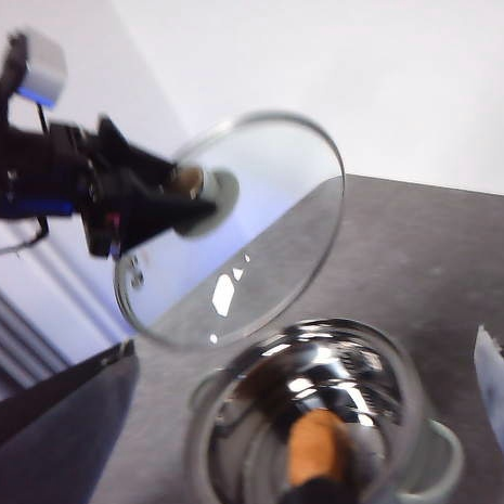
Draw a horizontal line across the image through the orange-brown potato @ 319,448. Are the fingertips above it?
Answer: Yes.
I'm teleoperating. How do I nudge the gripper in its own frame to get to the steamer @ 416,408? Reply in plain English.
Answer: In the gripper's frame, the offset from the fingertips to the steamer @ 416,408 is 9.0cm to the right, 19.5cm down and 22.5cm forward.
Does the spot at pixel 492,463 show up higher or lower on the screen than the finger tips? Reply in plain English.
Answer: In the picture, the spot at pixel 492,463 appears lower than the finger tips.
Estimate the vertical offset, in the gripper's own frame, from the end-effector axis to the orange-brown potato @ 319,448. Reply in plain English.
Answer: For the arm to point straight at the orange-brown potato @ 319,448, its up/down shift in the tool frame is 27.4cm down.
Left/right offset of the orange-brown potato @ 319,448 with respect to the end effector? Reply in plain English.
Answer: Measured left/right from the fingertips, the orange-brown potato @ 319,448 sits 0.9cm to the right.
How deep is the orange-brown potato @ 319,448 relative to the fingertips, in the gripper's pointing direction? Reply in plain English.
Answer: Along the tool axis, the orange-brown potato @ 319,448 sits beyond the tool tip by 26.4cm.
